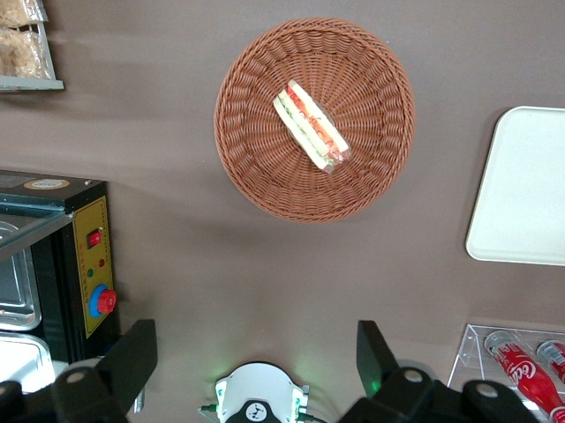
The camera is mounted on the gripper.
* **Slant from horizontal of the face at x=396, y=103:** 66 deg
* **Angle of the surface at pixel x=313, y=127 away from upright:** 47 deg
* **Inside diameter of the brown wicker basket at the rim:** 0.272 m
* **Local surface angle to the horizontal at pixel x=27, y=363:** 1 deg
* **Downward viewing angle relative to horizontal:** 71 deg
